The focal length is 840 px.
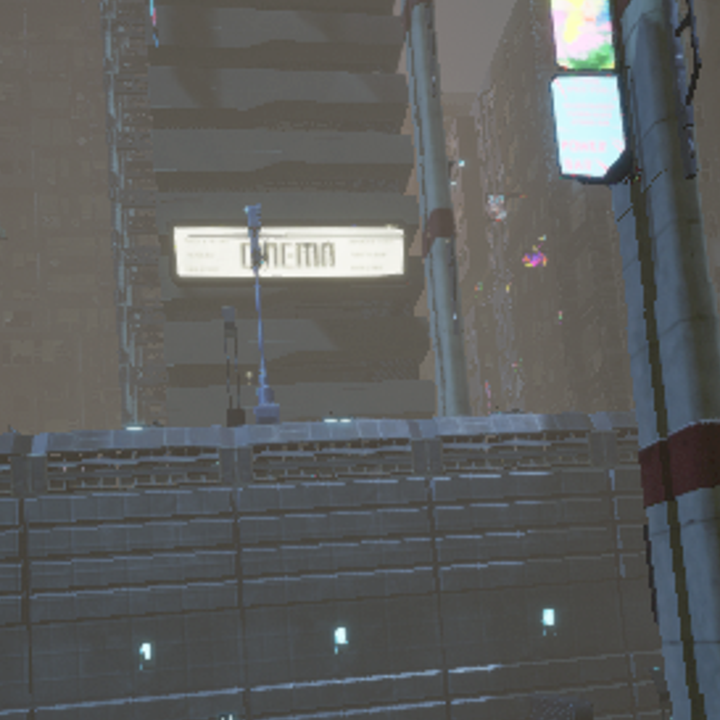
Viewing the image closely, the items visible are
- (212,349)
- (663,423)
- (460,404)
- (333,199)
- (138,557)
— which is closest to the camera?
(663,423)

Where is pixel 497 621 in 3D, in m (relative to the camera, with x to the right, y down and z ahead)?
(4.29, 8.18, 25.13)

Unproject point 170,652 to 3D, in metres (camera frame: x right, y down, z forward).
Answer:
(-5.57, 8.58, 23.63)

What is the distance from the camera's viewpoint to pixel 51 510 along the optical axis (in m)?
24.4

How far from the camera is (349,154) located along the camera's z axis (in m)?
42.8

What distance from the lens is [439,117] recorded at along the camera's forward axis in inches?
1320

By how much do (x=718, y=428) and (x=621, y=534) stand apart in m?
13.5

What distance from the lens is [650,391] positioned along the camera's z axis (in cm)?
1554

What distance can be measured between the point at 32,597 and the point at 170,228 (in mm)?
20356

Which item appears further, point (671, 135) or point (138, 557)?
point (138, 557)

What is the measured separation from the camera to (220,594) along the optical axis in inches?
952

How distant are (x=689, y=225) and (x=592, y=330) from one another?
3325 centimetres

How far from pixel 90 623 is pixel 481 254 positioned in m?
49.0

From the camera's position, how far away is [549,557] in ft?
85.4

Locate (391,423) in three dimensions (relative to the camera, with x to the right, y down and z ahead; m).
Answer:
(1.05, 2.22, 27.59)

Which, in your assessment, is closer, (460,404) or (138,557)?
(138,557)

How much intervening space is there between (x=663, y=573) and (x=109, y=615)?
52.3ft

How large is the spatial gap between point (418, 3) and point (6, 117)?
4693 centimetres

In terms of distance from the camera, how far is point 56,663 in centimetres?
2318

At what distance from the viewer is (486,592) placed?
2540 cm

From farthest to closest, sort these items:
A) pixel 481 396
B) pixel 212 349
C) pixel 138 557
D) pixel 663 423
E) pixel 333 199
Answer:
pixel 481 396, pixel 333 199, pixel 212 349, pixel 138 557, pixel 663 423

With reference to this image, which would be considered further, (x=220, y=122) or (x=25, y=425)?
(x=25, y=425)

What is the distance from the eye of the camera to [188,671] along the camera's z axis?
23.5m
